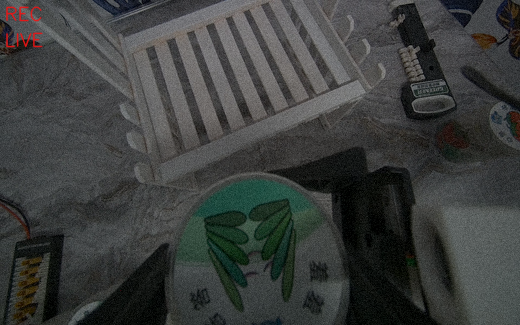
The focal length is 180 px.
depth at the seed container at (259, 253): 8.0 centimetres
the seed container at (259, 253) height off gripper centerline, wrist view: Up: 1.5 centimetres
